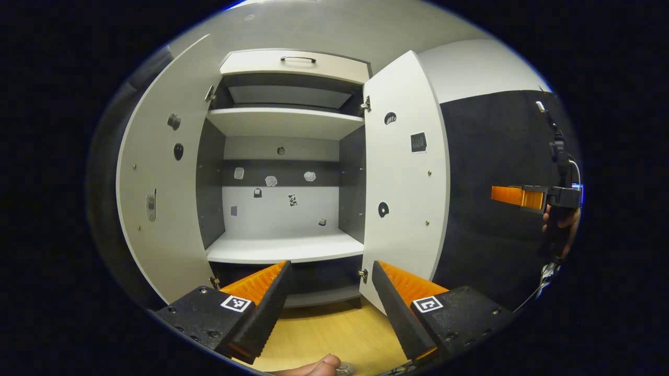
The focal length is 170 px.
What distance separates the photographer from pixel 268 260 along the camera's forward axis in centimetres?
37.8

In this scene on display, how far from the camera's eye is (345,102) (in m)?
0.618

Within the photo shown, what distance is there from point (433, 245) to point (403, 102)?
1.061 feet

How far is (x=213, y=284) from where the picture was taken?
300 mm

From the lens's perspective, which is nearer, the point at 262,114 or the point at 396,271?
the point at 396,271

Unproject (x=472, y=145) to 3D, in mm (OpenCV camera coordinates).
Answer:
(935, -346, 796)

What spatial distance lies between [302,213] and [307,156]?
10.49 inches

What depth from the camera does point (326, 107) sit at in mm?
675

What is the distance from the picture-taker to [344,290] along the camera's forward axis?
487 mm

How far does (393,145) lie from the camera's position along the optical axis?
0.336 meters

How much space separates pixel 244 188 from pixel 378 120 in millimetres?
539

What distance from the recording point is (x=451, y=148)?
0.785m

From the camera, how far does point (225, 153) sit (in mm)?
548

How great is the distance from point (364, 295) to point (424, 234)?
1.176 ft

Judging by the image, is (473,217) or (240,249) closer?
(240,249)

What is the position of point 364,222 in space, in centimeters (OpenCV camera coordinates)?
(9.2, 10.9, 48.6)

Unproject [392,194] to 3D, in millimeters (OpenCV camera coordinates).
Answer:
(125, 8, 344)

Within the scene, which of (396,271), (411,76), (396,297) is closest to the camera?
(396,297)

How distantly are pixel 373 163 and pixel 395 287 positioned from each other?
36.7cm

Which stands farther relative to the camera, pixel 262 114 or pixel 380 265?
pixel 262 114

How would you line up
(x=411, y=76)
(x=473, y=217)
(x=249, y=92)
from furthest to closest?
(x=473, y=217), (x=249, y=92), (x=411, y=76)

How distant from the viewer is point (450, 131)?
2.588 ft

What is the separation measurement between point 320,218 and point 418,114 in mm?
582
